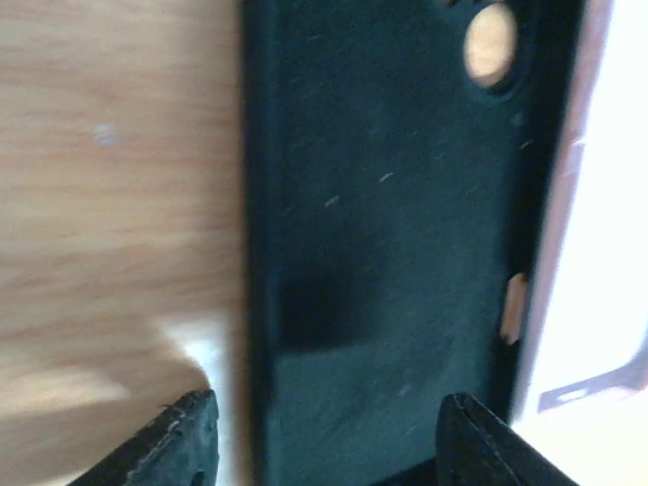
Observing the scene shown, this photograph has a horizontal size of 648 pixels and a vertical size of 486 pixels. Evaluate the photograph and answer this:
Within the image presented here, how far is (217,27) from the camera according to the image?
3.05 inches

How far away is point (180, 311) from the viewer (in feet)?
0.288

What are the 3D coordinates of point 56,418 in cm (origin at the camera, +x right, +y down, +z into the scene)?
(-4.8, 3.2, 8.2)

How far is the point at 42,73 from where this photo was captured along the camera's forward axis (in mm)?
68

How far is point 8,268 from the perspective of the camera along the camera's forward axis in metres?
0.072

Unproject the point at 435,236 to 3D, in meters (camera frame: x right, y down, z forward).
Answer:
(0.026, -0.001, 0.110)

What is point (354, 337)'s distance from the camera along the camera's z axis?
10.6cm

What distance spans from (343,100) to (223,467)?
8.3 centimetres

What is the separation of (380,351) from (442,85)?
62mm

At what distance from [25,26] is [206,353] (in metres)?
0.062

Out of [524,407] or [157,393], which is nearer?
[157,393]

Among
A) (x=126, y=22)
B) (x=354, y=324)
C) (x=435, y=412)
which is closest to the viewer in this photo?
(x=126, y=22)

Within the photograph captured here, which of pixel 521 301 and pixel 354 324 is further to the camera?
pixel 521 301

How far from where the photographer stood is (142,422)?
0.090m

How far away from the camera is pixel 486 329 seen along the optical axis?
127 mm

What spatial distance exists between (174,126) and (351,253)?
0.043 m

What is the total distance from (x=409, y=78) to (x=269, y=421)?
7.8 cm

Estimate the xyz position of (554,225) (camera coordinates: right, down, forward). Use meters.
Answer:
(0.062, -0.005, 0.125)

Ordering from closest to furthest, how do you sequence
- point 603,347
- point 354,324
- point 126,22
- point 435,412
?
point 126,22 → point 354,324 → point 435,412 → point 603,347

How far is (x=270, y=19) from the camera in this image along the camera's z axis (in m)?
0.080

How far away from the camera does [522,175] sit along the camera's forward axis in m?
0.118
